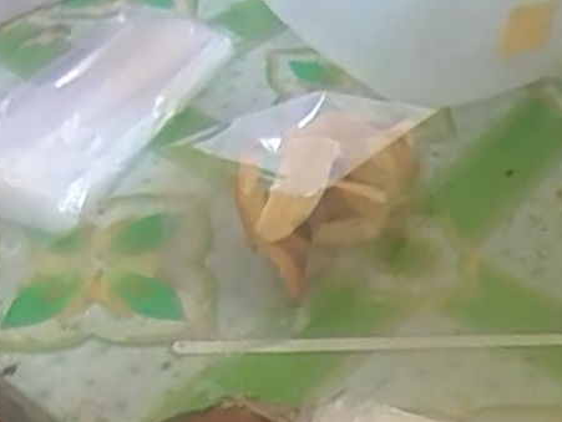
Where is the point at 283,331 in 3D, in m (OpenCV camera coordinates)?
(0.002, 0.073, 0.558)

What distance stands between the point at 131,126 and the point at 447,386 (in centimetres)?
30.0

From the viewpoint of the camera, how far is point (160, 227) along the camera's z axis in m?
0.638

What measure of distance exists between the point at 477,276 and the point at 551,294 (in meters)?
0.050

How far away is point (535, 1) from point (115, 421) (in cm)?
44.4

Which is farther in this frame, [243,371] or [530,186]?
[530,186]

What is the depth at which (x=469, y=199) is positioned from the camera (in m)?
0.691

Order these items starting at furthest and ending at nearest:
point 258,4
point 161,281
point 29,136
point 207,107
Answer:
point 258,4
point 207,107
point 29,136
point 161,281

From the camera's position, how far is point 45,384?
53.6 centimetres

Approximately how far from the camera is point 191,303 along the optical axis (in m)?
0.578

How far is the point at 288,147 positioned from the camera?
0.620m

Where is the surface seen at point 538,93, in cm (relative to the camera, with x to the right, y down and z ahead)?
(22.8, -10.3, 80.1)

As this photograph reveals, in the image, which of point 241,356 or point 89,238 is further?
point 89,238

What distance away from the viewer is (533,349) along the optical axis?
0.572m

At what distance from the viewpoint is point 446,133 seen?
0.735 meters

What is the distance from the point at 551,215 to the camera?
67.5 cm

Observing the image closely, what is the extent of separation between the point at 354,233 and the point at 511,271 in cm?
12.3

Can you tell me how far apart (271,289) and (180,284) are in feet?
0.206

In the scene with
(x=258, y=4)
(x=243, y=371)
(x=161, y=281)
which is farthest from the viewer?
(x=258, y=4)

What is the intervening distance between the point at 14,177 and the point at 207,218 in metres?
0.132

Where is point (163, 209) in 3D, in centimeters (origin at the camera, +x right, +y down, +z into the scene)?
(-8.3, -0.1, 65.3)

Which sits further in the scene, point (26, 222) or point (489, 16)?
point (489, 16)

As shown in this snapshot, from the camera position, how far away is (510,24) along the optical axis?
0.727 m
